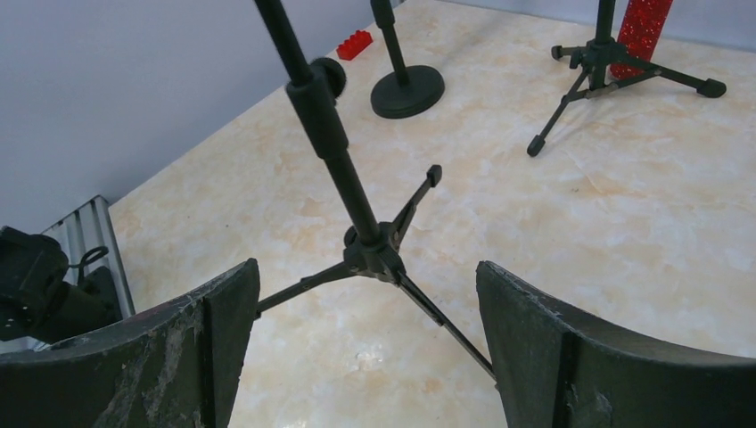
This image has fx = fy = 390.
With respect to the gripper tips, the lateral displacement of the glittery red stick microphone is 0.287m to the right.
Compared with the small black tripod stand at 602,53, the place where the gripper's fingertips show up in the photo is lower.
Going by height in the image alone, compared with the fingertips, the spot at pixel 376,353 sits lower.
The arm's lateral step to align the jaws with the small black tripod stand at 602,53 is 0.234m to the right.
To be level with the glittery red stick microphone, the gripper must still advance 0.322m.
